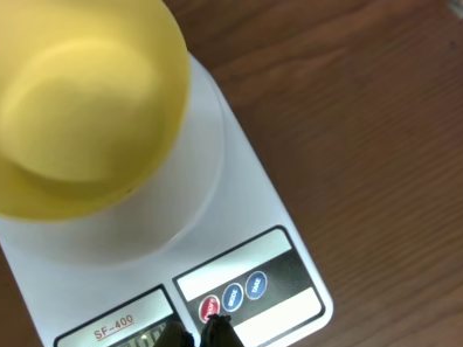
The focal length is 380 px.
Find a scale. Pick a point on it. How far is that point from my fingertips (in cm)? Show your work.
Where the fingertips would meet: at (193, 345), depth ~ 9.5 cm
Scale: at (188, 255), depth ~ 20.9 cm
Forward = object depth - fingertip depth = 20.9 - 9.5 = 11.4 cm
Right of the fingertips ~ -0.4 cm
Down from the fingertips ~ -0.9 cm
Total distance = sqrt(forward**2 + right**2 + down**2) = sqrt(11.4**2 + (-0.4)**2 + (-0.9)**2) = 11.4 cm
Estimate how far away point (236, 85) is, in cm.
24.7
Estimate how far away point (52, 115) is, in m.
0.203
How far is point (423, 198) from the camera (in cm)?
23.2
